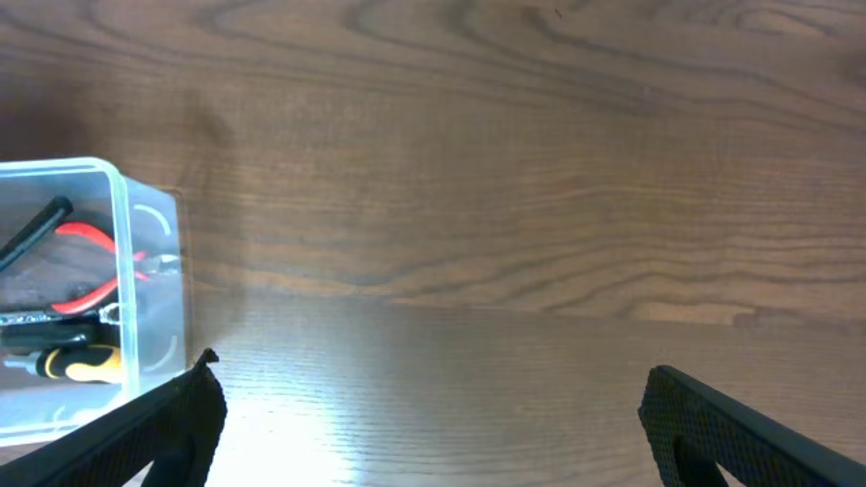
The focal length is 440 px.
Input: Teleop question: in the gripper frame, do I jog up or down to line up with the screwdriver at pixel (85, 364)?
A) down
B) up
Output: A
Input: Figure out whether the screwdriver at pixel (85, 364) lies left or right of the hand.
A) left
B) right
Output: A
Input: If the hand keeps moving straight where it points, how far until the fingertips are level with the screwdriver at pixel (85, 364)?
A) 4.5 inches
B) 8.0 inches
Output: B
